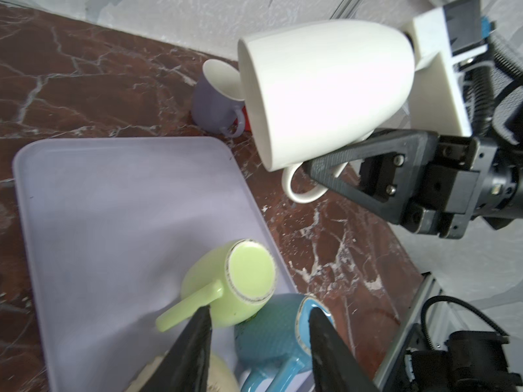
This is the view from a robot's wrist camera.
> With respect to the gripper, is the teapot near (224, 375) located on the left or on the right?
Left
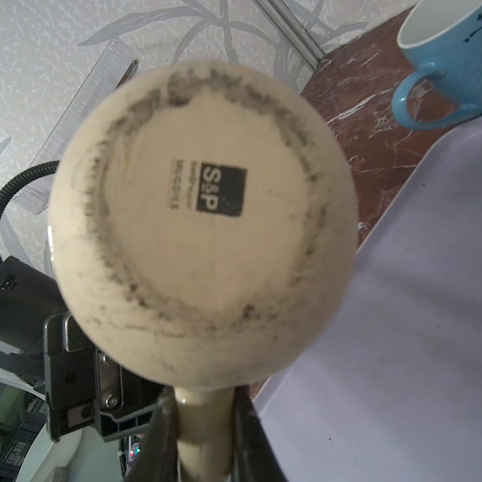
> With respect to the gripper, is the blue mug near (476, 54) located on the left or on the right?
Right
